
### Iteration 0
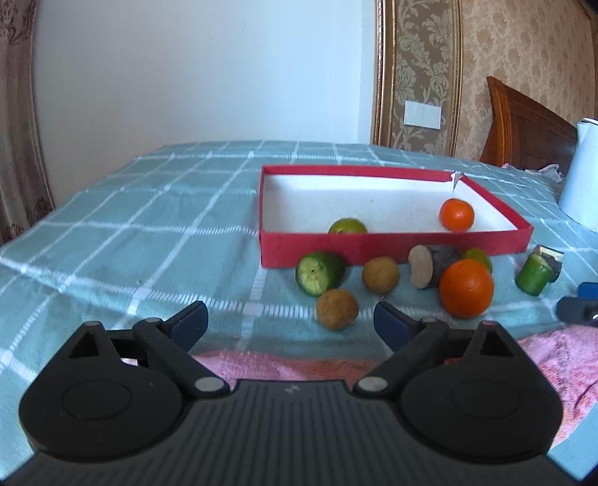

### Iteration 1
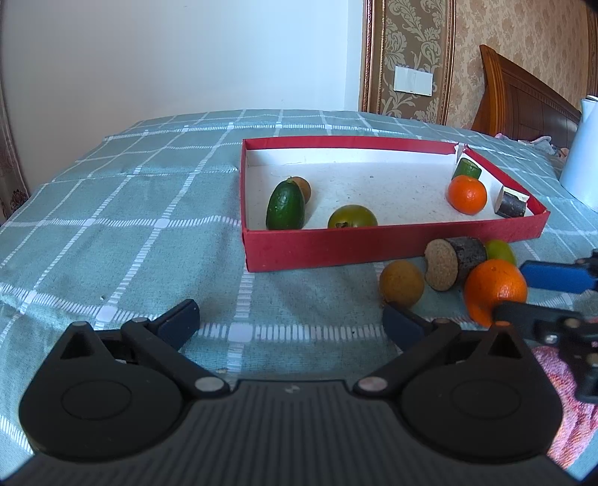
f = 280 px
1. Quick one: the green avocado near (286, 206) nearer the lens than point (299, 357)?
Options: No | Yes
No
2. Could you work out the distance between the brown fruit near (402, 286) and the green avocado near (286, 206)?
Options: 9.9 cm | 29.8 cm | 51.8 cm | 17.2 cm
9.9 cm
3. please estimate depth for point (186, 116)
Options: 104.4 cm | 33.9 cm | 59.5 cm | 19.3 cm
59.5 cm
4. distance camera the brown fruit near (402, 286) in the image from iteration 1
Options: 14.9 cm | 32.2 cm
14.9 cm
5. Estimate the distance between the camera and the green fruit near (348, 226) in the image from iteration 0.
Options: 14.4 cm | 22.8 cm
22.8 cm
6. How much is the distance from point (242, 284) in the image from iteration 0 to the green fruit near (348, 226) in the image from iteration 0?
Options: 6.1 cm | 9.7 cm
9.7 cm
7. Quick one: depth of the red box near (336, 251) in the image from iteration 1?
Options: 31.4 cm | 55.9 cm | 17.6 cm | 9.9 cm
17.6 cm
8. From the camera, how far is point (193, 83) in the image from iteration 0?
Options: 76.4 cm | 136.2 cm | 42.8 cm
76.4 cm
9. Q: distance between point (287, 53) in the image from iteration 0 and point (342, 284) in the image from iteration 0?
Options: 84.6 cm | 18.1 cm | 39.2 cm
84.6 cm
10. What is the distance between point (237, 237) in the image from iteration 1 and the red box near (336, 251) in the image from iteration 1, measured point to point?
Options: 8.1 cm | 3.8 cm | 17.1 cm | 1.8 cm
8.1 cm
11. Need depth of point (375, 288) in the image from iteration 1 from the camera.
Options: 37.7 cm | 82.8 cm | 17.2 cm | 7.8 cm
17.2 cm
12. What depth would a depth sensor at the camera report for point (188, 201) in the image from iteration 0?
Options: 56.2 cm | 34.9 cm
34.9 cm
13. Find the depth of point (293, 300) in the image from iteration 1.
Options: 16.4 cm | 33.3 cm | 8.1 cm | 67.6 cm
16.4 cm
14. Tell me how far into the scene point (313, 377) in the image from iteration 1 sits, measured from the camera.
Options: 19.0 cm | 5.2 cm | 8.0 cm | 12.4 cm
12.4 cm
